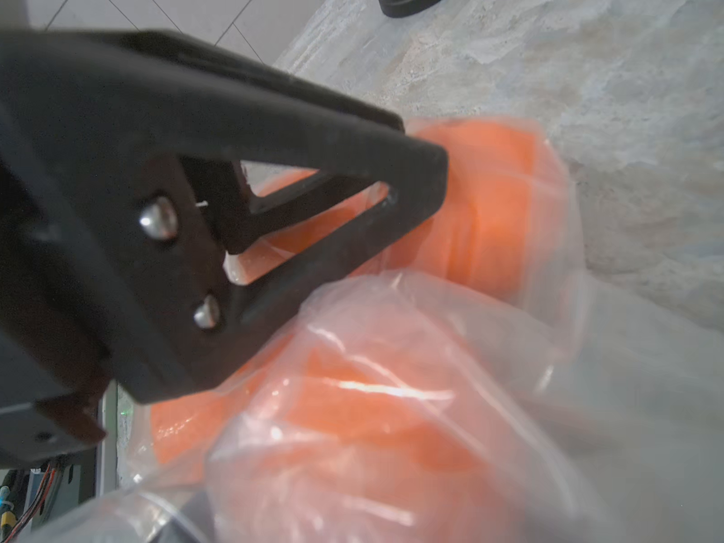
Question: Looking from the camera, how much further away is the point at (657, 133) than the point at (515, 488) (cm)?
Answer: Approximately 4 cm

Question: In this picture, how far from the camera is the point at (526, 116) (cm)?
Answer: Approximately 19 cm

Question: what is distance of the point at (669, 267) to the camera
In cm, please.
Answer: Approximately 12 cm

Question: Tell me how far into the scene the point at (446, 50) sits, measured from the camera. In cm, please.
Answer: Approximately 25 cm

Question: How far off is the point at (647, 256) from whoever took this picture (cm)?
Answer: Approximately 12 cm

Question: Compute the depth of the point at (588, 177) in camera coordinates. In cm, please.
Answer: Approximately 15 cm

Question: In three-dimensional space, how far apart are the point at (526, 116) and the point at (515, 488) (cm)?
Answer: Approximately 18 cm

